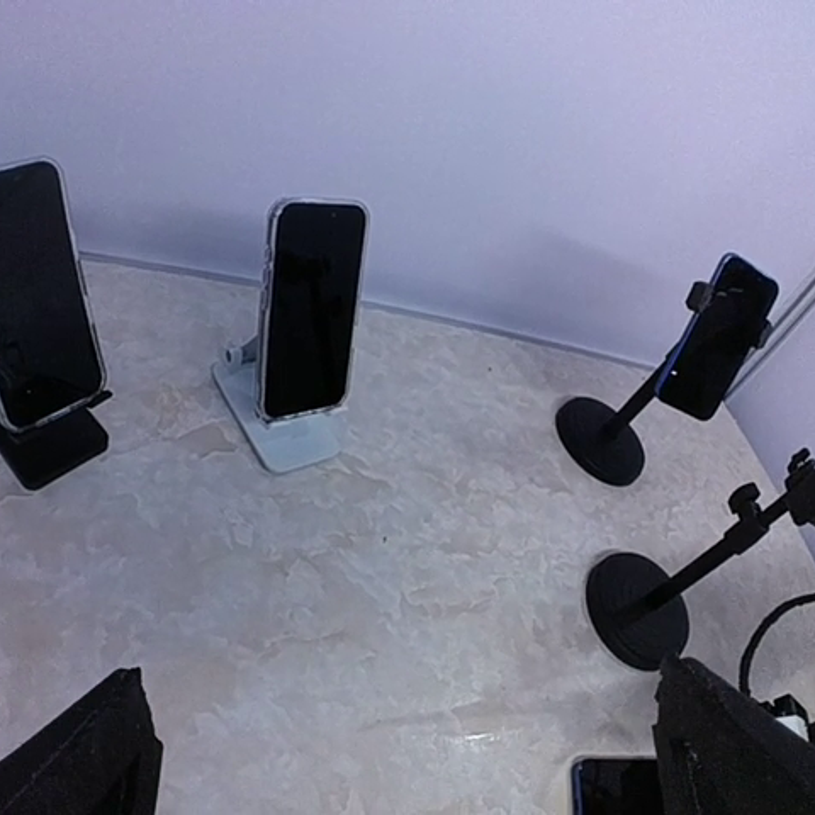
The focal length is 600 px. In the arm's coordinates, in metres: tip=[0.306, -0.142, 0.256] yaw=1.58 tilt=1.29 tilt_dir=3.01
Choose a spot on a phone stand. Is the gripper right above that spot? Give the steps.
Phone stand: pixel (43, 454)
Where the gripper would land: below the image
Error right in the image ≈ -0.144 m
Error up in the image ≈ 0.198 m
Image right, in the arm's axes = (cos(yaw), sin(yaw)) = (cos(1.58), sin(1.58)) = (-0.009, 1.000)
Image up, in the arm's axes = (-sin(yaw), cos(yaw)) = (-1.000, -0.009)
Move = error right × image right + error up × image up = -0.144 × (-0.009, 1.000) + 0.198 × (-1.000, -0.009) = (-0.197, -0.146) m
Goal = tip + move = (0.306, -0.142) + (-0.197, -0.146) = (0.109, -0.288) m
Length of the move = √((-0.197)² + (-0.146)²) = 0.245 m
Lined up (within 0.02 m)? 0.245 ≥ 0.02, so no
